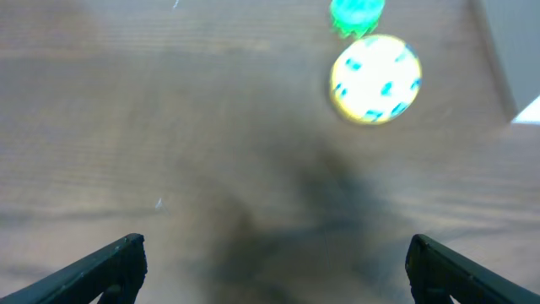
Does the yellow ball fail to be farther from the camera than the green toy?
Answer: yes
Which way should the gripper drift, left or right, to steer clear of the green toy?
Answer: left
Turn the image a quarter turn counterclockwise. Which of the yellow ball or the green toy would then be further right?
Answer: the yellow ball
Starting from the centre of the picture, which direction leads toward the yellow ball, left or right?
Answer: right
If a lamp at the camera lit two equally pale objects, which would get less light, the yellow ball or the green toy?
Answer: the green toy
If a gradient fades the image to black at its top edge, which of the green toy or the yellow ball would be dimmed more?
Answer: the green toy
